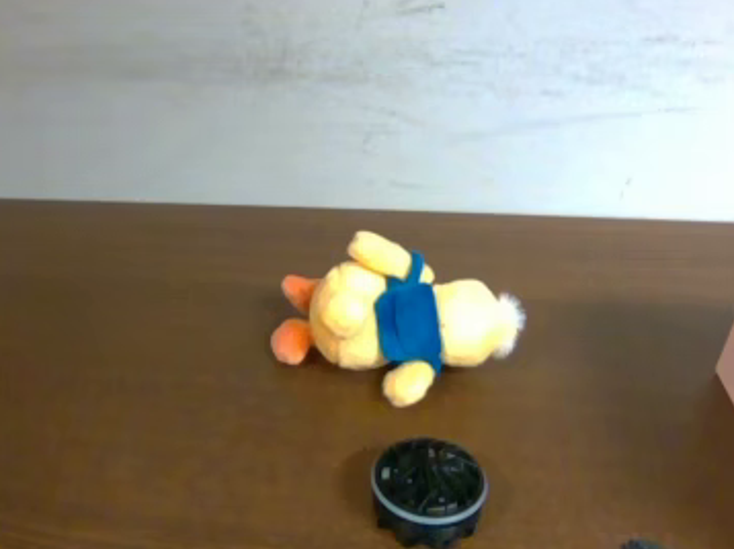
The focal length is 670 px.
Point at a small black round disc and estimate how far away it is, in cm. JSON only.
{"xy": [427, 476], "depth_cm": 30.7}
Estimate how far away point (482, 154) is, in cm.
56.5
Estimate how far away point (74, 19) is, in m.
0.561
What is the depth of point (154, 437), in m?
0.367
